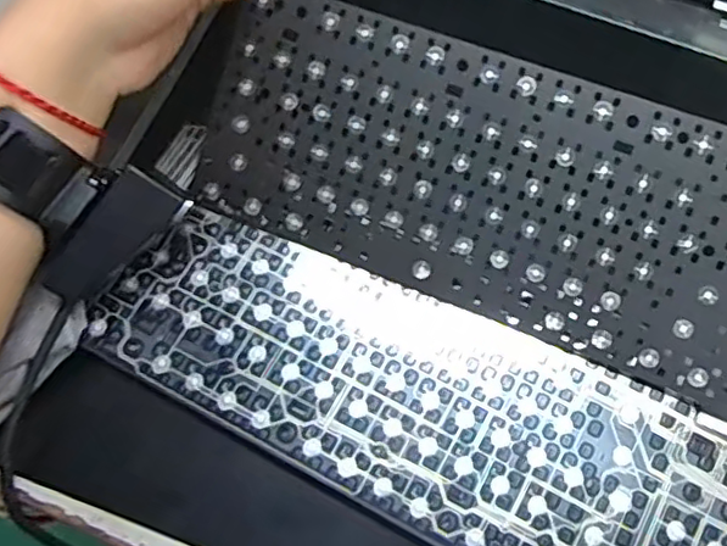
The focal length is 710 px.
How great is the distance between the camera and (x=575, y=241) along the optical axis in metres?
0.324

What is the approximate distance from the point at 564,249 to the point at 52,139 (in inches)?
9.12

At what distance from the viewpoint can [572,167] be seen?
319mm

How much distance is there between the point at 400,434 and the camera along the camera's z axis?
342 mm

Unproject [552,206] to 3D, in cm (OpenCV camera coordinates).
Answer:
(9.2, -3.2, 32.6)

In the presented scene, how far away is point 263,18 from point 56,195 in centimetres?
12.9

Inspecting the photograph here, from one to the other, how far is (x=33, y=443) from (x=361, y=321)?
17.5 centimetres

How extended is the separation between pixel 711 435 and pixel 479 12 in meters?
0.299

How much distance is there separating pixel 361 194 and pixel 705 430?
20.3 cm

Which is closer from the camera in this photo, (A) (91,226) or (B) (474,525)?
(B) (474,525)

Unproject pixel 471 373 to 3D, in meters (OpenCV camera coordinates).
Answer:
(0.056, 0.049, 0.345)

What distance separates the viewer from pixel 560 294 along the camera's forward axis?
1.083ft

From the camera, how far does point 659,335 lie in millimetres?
313

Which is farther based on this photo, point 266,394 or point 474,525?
point 266,394

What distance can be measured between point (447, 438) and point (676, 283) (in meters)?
0.129

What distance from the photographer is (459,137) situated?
340 millimetres

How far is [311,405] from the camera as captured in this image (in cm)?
35.5

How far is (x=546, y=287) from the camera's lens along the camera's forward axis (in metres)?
0.333

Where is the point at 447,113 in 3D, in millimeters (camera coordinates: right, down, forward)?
(44, -78, 342)

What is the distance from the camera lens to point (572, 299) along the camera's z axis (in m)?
0.328
